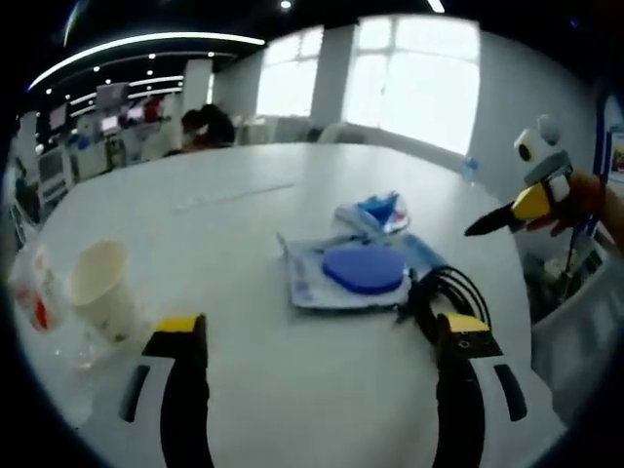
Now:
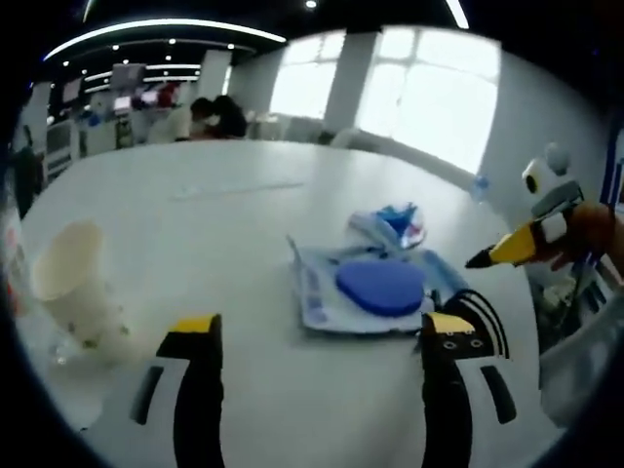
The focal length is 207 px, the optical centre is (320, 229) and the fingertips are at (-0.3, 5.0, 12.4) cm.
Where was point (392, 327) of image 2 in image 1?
[371, 302]
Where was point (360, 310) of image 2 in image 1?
[344, 290]
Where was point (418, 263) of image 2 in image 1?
[399, 247]
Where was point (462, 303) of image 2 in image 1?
[441, 279]
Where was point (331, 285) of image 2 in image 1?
[317, 271]
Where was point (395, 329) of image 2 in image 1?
[374, 304]
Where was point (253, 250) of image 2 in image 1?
[249, 248]
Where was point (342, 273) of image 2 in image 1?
[327, 260]
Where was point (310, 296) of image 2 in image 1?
[297, 282]
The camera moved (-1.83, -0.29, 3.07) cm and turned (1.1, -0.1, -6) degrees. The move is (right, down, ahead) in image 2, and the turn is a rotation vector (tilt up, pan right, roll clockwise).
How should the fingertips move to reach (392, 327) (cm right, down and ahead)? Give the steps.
In image 1: (371, 302)
Lens distortion: too large to triangulate
Estimated depth ≈ 15.7 cm
Right of the camera ≈ 6.2 cm
Down from the camera ≈ 8.4 cm
Offset = (right, down, depth) − fingertips = (6.2, 8.4, 15.7) − (-0.3, 5.0, 12.4) = (6.5, 3.4, 3.3) cm
Between the fingers? no
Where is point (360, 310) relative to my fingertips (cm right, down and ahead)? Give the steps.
In image 1: (344, 290)
Lens distortion: too large to triangulate
Estimated depth ≈ 17.1 cm
Right of the camera ≈ 3.5 cm
Down from the camera ≈ 7.2 cm
Offset = (right, down, depth) − fingertips = (3.5, 7.2, 17.1) − (-0.3, 5.0, 12.4) = (3.8, 2.2, 4.7) cm
Between the fingers? no
